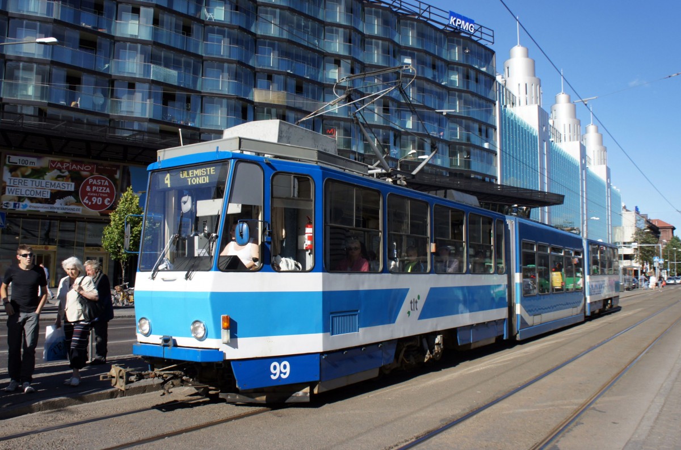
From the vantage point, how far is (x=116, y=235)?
2912 centimetres

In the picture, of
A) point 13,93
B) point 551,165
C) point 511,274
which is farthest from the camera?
point 551,165

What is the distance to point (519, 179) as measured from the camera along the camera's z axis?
2468 inches

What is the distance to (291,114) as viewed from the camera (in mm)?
41656

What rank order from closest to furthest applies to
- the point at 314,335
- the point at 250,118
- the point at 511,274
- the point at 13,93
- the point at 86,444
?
the point at 86,444
the point at 314,335
the point at 511,274
the point at 13,93
the point at 250,118

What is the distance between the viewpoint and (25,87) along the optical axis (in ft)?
102

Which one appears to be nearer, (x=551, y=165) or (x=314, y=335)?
(x=314, y=335)

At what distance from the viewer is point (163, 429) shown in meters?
5.64

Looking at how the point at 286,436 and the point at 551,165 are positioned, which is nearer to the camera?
the point at 286,436

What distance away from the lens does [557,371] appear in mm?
9430

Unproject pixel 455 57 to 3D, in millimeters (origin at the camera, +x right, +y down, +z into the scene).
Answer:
(11301, -16463, 55094)

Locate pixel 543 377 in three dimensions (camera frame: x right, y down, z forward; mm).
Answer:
(3251, 2437, 8977)

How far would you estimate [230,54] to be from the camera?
3853cm

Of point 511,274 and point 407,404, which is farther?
point 511,274

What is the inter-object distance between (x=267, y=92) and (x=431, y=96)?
18.1 metres

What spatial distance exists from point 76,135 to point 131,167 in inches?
204

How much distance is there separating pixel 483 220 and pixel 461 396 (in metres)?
4.40

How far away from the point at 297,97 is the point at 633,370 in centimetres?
3539

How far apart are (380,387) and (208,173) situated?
4001mm

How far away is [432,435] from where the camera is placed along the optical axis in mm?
5695

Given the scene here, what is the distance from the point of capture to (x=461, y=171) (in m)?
53.2

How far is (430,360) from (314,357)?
3.68 meters

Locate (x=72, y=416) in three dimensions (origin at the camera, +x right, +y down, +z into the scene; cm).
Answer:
(-295, 211, 617)
